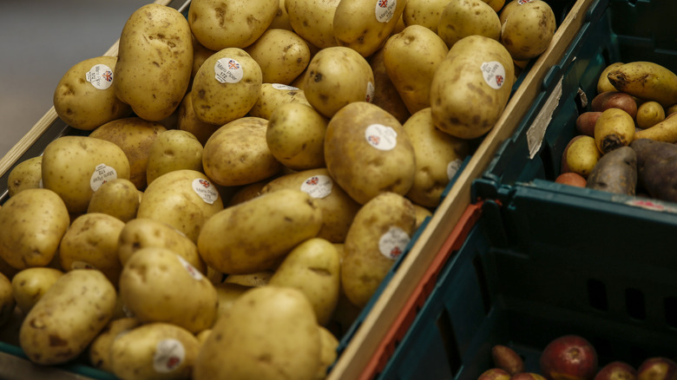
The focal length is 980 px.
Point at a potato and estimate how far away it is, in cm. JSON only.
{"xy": [259, 232], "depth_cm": 73.7}
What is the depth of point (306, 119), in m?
0.820
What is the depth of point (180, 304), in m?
0.689
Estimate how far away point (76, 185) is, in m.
0.863
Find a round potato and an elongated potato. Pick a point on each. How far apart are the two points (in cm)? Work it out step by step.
Round potato: at (154, 62), depth ≈ 91.4 cm
Elongated potato: at (68, 317), depth ≈ 70.3 cm
Difference across the image ≈ 21.1 cm
Depth difference = 91.4 - 70.3 = 21.1 cm
Total distance = sqrt(difference across the image^2 + depth difference^2) = sqrt(21.1^2 + 21.1^2) = 29.8 cm
